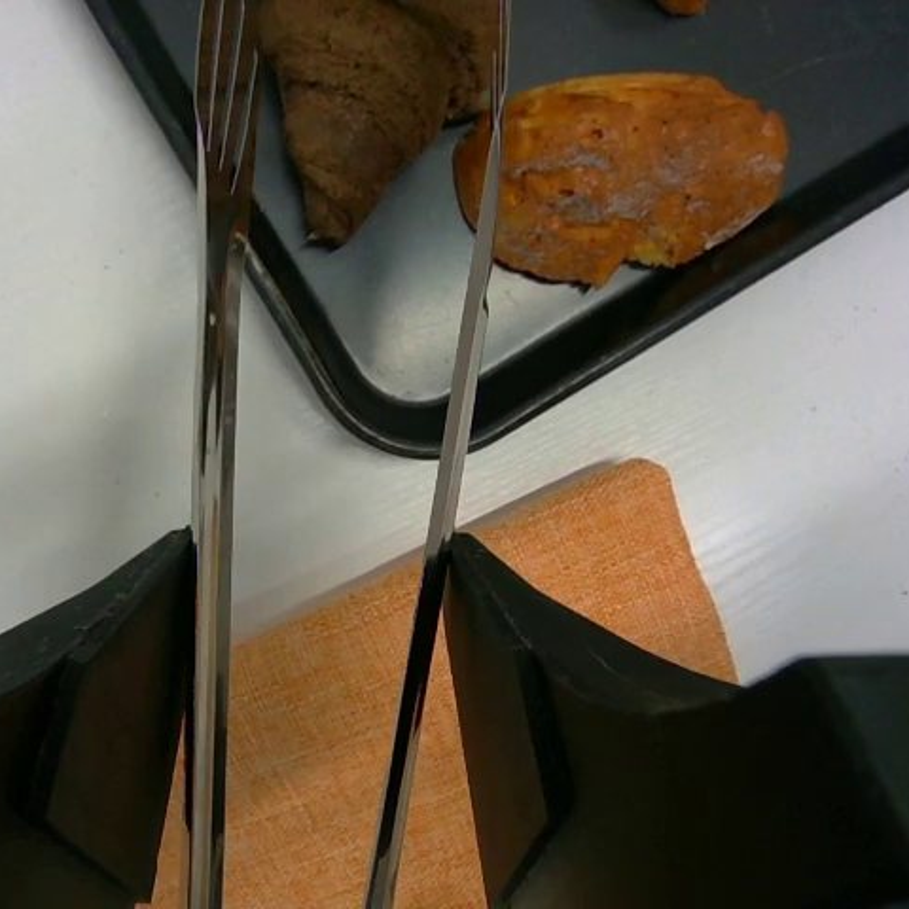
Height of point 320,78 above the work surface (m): 0.03
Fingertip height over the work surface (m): 0.09
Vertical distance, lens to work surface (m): 0.24
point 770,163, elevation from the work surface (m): 0.02
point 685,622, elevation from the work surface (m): 0.02
